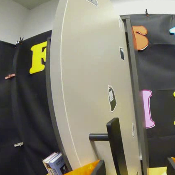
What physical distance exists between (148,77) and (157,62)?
0.474ft

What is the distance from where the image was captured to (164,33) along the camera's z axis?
0.834 m

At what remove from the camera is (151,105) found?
0.851 meters

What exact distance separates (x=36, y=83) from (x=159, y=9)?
4.260ft

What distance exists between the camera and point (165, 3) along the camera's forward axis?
870mm

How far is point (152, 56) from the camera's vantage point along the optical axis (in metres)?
0.865

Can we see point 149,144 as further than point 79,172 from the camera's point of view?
Yes

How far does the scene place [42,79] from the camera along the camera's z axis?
117.1 cm

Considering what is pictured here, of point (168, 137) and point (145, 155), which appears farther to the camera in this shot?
point (168, 137)

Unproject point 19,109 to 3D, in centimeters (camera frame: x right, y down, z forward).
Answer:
(-68.5, 20.9, 118.9)

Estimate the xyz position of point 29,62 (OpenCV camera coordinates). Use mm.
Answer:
(-591, -292, 1251)

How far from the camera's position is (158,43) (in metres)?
0.849

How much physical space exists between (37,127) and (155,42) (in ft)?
4.087

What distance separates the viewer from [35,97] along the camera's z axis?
116.3cm

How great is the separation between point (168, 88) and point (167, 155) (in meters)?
0.595

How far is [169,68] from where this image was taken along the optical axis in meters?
0.816

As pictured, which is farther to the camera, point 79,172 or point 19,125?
point 19,125
